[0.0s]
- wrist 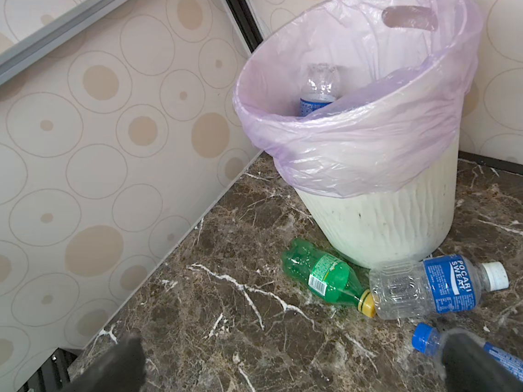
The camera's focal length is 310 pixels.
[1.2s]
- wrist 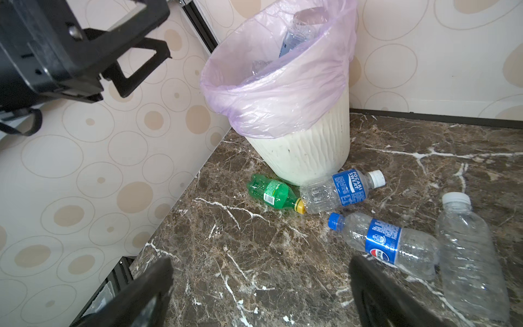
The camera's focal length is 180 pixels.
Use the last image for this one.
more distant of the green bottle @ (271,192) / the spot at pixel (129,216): spot at pixel (129,216)
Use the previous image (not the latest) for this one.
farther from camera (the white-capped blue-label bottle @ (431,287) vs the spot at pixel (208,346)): spot at pixel (208,346)
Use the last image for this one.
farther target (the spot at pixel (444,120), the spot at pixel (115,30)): spot at pixel (444,120)
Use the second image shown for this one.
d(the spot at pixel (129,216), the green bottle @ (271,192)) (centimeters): 51.6
